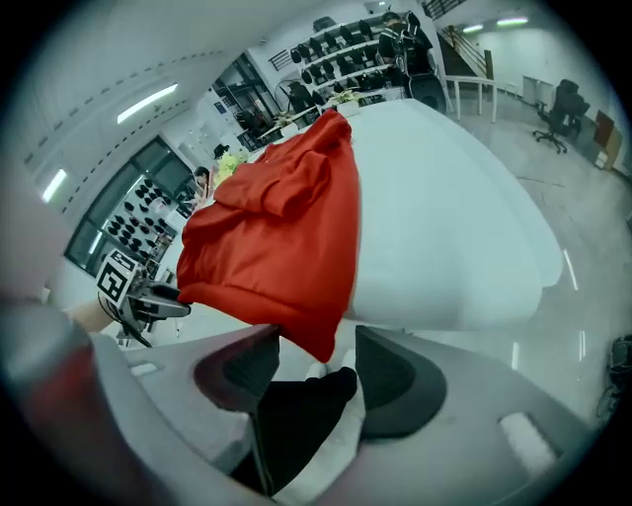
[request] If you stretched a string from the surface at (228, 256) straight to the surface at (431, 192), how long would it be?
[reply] 25.5 cm.
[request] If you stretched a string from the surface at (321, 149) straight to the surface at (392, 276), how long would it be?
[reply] 21.2 cm.
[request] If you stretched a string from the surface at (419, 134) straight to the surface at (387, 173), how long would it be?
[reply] 11.9 cm.
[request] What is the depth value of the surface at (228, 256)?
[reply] 20.0 cm.
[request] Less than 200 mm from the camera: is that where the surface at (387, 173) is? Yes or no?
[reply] Yes.
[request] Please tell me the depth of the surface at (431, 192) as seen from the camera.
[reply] 10.9 cm.
